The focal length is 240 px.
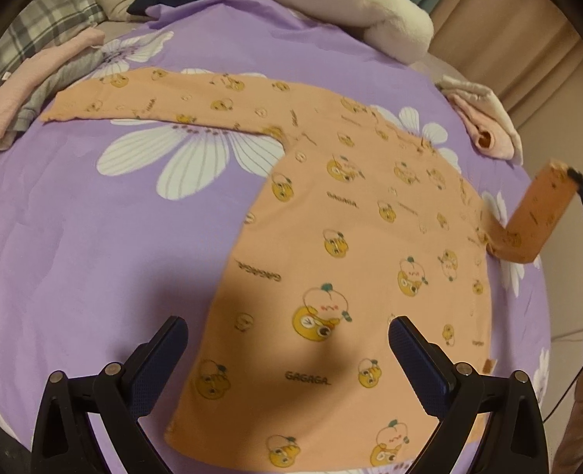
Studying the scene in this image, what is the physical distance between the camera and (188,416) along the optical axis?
111mm

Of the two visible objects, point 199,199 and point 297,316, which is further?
point 199,199

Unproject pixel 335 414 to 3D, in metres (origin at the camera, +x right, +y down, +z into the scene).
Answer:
(0.034, 0.132, 0.141)

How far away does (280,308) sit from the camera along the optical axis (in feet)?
0.543

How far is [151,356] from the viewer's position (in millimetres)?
71

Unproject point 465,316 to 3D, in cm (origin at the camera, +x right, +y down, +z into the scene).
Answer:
(22.0, 9.7, 23.2)

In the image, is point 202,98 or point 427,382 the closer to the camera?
point 427,382

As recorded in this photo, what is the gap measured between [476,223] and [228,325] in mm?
411

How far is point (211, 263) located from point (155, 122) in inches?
6.90

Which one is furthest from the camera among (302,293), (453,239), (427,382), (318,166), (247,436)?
(453,239)

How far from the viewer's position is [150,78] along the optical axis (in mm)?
228

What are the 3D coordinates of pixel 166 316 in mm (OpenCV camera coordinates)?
(-86, 53, 142)

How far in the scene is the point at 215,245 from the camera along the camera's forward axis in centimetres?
17.7

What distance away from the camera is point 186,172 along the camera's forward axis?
19.5 centimetres

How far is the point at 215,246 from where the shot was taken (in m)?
0.176

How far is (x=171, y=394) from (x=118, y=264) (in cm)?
10.0

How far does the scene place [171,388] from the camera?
0.393ft

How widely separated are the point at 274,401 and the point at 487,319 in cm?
31.2

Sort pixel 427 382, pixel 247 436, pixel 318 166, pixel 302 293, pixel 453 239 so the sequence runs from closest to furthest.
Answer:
pixel 427 382, pixel 247 436, pixel 302 293, pixel 318 166, pixel 453 239

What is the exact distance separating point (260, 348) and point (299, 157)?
0.586 ft

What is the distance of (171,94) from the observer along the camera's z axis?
230 mm

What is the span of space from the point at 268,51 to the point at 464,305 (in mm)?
505

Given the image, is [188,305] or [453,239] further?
[453,239]
